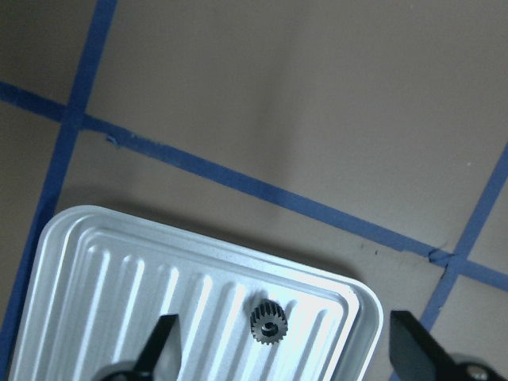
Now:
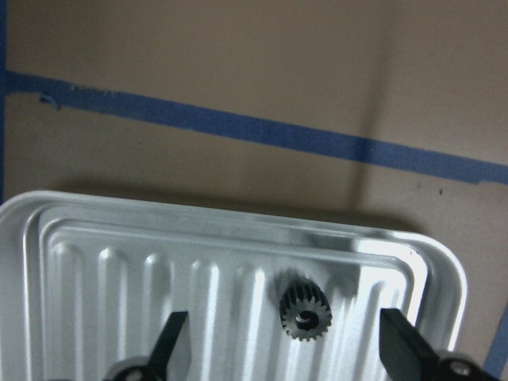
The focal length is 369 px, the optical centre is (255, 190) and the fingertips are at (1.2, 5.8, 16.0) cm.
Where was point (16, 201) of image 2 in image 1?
[71, 210]
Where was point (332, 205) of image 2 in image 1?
[300, 249]
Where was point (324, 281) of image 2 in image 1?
[285, 302]
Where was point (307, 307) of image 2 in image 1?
[271, 320]
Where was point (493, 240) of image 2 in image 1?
[406, 291]
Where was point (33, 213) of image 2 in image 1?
[80, 219]
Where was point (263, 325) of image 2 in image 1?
[235, 329]
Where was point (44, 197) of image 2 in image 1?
[94, 210]
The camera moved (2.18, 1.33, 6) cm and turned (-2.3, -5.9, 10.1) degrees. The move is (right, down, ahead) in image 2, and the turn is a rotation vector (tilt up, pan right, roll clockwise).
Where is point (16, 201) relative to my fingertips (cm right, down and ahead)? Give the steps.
Match in image 1: (71, 210)
Lens distortion: small
Without the rotation = (71, 210) rotated by (2.3, 5.9, -10.1) degrees = (121, 222)
Disparity in x = 121 − 16 = 105 px
Pixels from centre = 121 − 255 = -134 px
Depth = (focal length × move right − pixels from centre × move ahead) / disparity = (369 × 2.18 − (-134) × 6) / 105 = (804.42 − (-804)) / 105 = 1608.42 / 105 = 15.3 cm
Right of the camera = (x − centre x) × depth / focal length = (16 − 255) × 15.3 / 369 = -9.9 cm
Down from the camera = (y − centre y) × depth / focal length = (201 − 190) × 15.3 / 369 = 0.5 cm
From the fingertips = (right, down, depth) − fingertips = (-9.9, 0.5, 15.3) − (1.2, 5.8, 16.0) = (-11.1, -5.3, -0.7) cm
Between the fingers? no
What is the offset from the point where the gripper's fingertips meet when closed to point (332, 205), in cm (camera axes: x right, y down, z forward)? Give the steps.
Match in image 1: (300, 249)
Lens distortion: small
Without the rotation = (300, 249) rotated by (2.3, 5.9, -10.1) degrees = (347, 223)
Disparity in y = 223 − 205 = 18 px
Pixels from centre = 223 − 190 = 33 px
Depth = (focal length × move down − pixels from centre × move ahead) / disparity = (369 × 1.33 − 33 × 6) / 18 = (490.77 − 198) / 18 = 292.77 / 18 = 16.3 cm
Right of the camera = (x − centre x) × depth / focal length = (332 − 255) × 16.3 / 369 = 3.4 cm
Down from the camera = (y − centre y) × depth / focal length = (205 − 190) × 16.3 / 369 = 0.7 cm
From the fingertips = (right, down, depth) − fingertips = (3.4, 0.7, 16.3) − (1.2, 5.8, 16.0) = (2.2, -5.1, 0.3) cm
Between the fingers? no
